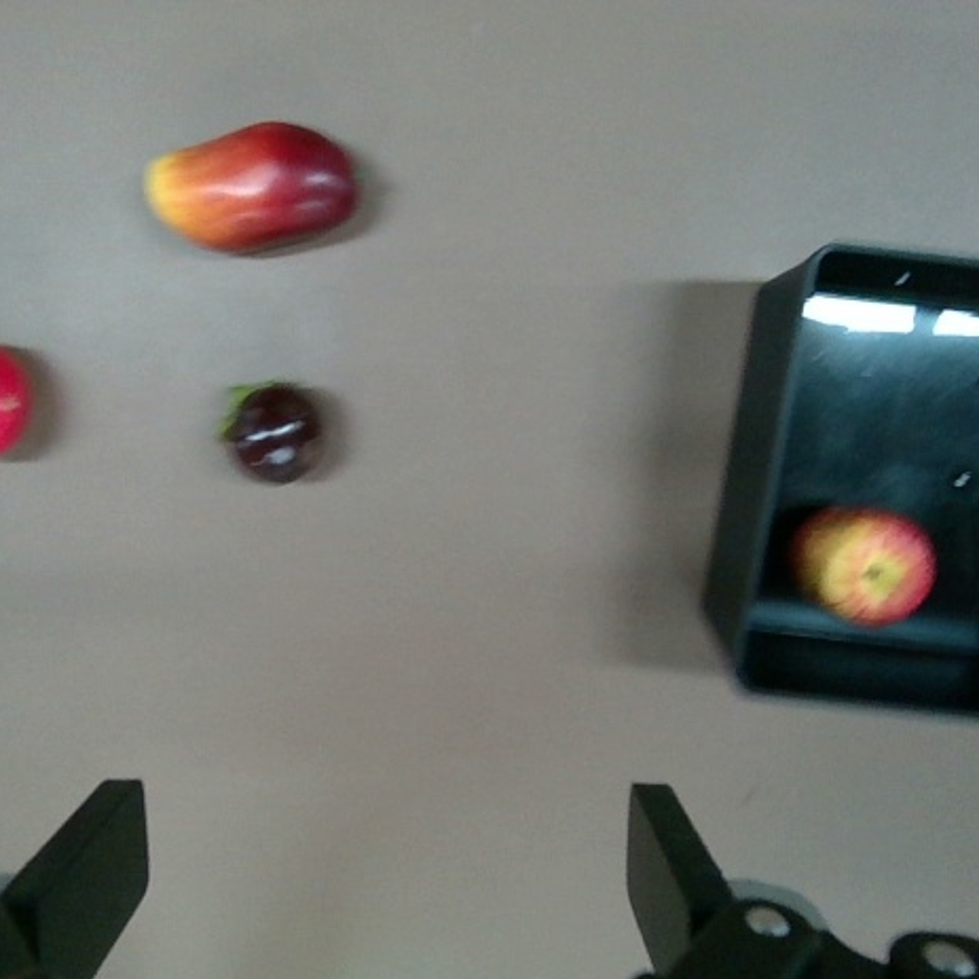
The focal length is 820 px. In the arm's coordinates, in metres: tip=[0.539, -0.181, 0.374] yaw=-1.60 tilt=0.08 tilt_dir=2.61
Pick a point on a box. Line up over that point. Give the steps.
Box: pixel (749, 529)
Spot straight below the gripper: (446, 517)
Gap right in the image ~ 0.171 m
Gap up in the image ~ 0.004 m
Image right, in the arm's axes = (cos(yaw), sin(yaw)) = (cos(-1.60), sin(-1.60)) = (-0.029, -1.000)
Image up, in the arm's axes = (-sin(yaw), cos(yaw)) = (1.000, -0.029)
Move = gap right * image right + gap up * image up = 0.171 * (-0.029, -1.000) + 0.004 * (1.000, -0.029) = (-0.001, -0.171) m
Target = tip + move = (0.539, -0.181) + (-0.001, -0.171) = (0.538, -0.352) m
Length of the move = sqrt((-0.001)**2 + (-0.171)**2) = 0.171 m
Lined up before the move (within 0.02 m)? 0.171 >= 0.02, so no
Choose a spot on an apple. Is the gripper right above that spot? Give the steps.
Apple: pixel (865, 565)
Spot straight below the gripper: (446, 517)
Gap right in the image ~ 0.242 m
Gap up in the image ~ -0.019 m
Image right, in the arm's axes = (cos(yaw), sin(yaw)) = (cos(-1.60), sin(-1.60)) = (-0.029, -1.000)
Image up, in the arm's axes = (-sin(yaw), cos(yaw)) = (1.000, -0.029)
Move = gap right * image right + gap up * image up = 0.242 * (-0.029, -1.000) + (-0.019) * (1.000, -0.029) = (-0.026, -0.241) m
Target = tip + move = (0.539, -0.181) + (-0.026, -0.241) = (0.513, -0.422) m
Length of the move = sqrt((-0.026)**2 + (-0.241)**2) = 0.242 m
Lined up (within 0.02 m)? 0.242 >= 0.02, so no
